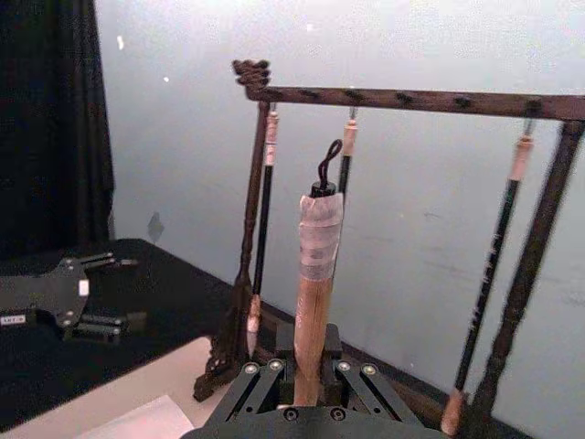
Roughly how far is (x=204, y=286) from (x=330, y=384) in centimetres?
57.2

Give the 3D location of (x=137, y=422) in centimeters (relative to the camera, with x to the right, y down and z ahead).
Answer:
(-15.6, 20.8, 36.4)

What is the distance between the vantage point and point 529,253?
227 mm

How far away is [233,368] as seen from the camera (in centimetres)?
42.8

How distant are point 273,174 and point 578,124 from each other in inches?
16.90

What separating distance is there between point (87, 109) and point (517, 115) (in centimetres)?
93.0

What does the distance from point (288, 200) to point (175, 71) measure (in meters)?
0.370

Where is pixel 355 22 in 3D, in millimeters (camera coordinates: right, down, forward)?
(84, -256, 464)

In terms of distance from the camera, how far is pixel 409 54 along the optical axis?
1.396 feet

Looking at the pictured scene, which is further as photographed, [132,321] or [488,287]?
[132,321]

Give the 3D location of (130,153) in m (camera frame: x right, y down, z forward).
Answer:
(-0.386, -0.161, 0.863)

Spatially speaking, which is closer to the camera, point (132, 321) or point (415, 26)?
point (132, 321)

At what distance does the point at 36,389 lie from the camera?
1.306ft

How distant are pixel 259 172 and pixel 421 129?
20.7cm

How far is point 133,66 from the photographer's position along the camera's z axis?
79.5 centimetres

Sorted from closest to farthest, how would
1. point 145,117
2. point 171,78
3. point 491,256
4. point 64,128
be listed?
point 491,256, point 171,78, point 145,117, point 64,128

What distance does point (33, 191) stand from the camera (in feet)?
2.771

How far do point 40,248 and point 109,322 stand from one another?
2.300 feet

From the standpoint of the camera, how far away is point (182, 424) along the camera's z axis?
14.42 inches

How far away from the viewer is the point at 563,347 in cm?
37.2

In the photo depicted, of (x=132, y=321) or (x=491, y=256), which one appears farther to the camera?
(x=132, y=321)

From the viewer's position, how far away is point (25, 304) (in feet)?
1.060

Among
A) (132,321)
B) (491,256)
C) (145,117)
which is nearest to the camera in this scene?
(491,256)
